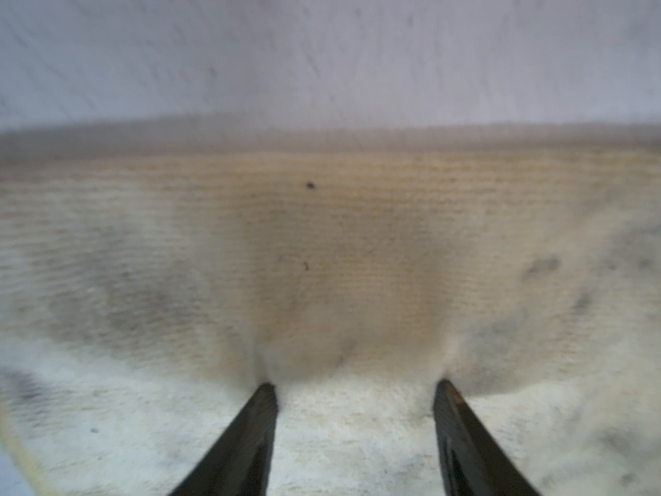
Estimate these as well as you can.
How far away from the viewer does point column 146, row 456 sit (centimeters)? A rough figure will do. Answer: 11
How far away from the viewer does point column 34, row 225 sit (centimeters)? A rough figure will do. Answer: 7
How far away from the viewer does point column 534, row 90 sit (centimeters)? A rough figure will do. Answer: 6
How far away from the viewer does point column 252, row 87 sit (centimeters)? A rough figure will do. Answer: 6
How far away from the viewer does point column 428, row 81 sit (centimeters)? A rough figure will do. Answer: 6
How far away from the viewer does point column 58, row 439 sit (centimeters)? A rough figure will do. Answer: 10
